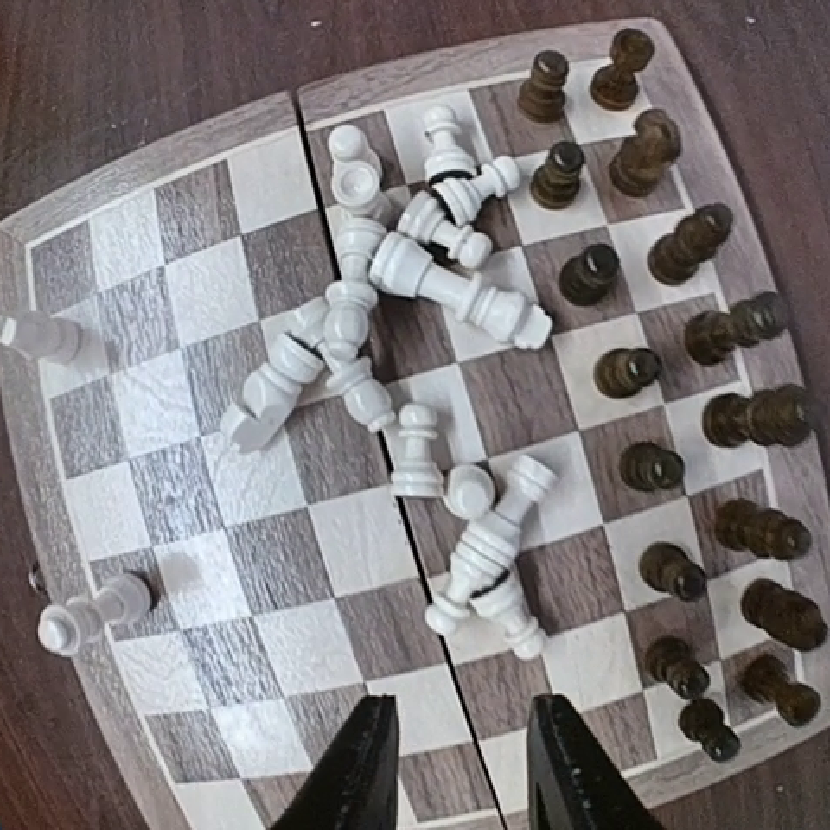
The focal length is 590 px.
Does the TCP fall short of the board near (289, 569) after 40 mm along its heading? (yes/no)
Yes
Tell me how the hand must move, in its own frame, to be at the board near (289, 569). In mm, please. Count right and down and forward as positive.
(-54, 31, 80)
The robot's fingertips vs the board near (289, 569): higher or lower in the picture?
Lower
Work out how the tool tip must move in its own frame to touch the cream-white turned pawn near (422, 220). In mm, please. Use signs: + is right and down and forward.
(-11, -71, 112)
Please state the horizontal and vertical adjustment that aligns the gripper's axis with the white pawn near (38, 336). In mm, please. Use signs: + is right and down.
(-137, -46)
